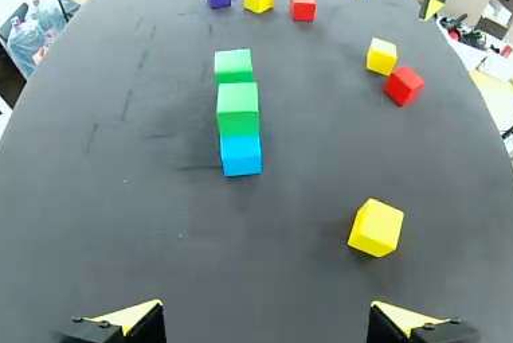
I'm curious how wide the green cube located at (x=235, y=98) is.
approx. 2.9 cm
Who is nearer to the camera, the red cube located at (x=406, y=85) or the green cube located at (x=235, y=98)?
the green cube
